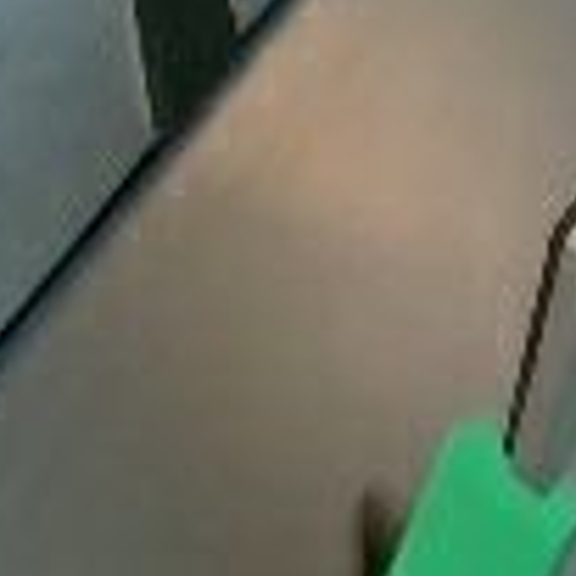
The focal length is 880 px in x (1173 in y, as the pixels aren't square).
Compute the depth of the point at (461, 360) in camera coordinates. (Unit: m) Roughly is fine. About 0.30 meters.
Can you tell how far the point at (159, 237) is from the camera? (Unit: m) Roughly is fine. 0.34 meters, roughly.
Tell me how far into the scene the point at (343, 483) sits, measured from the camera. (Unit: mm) The camera is 287 millimeters from the point at (343, 483).
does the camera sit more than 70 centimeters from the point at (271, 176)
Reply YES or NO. NO.
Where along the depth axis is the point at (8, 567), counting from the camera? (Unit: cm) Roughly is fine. It's roughly 28 centimeters from the lens.
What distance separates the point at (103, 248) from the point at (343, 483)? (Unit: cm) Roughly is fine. They're about 12 centimeters apart.
